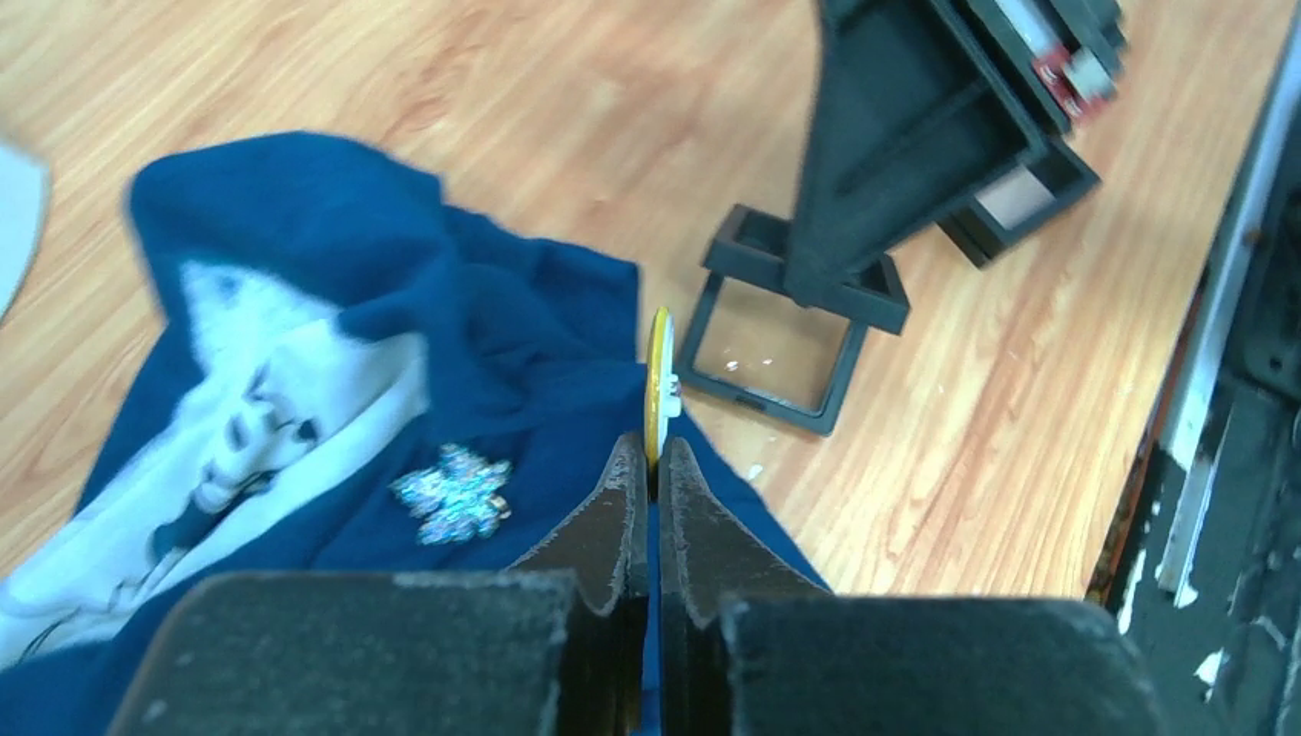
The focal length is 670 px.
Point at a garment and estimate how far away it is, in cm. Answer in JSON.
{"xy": [390, 330], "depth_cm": 19.8}
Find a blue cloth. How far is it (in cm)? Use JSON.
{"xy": [295, 206], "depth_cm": 21.9}
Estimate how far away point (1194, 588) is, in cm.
26.5
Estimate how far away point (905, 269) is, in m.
0.31
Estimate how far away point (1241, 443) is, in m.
0.29
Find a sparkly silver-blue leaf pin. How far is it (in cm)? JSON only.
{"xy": [448, 497], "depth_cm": 23.6}
